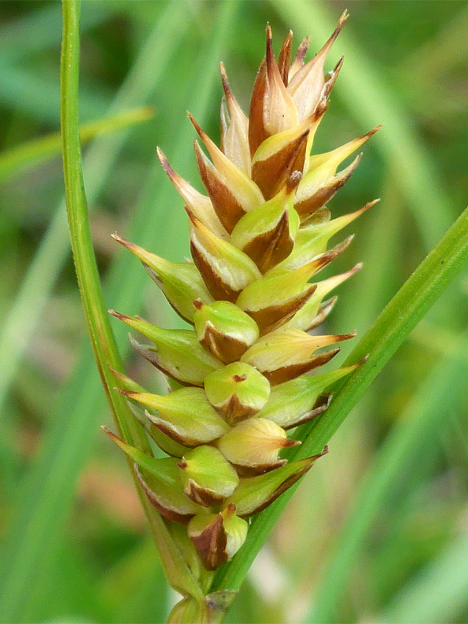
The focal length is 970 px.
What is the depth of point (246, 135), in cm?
3.6
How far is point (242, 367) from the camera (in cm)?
3.4
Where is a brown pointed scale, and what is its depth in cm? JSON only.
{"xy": [270, 101], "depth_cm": 3.4}
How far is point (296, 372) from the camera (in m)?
0.035
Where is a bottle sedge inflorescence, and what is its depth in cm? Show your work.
Position in the image: (247, 307)
Endpoints: (205, 565), (291, 33)
Apparent span = √((291 - 205)² + (565 - 33)²) = 539 px
Physical span ≈ 1.9 cm
Distance = focal length × physical span / apparent span = 970 × 1.9 / 539 = 3.4 cm
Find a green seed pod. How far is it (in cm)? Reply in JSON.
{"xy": [173, 351], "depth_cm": 3.5}
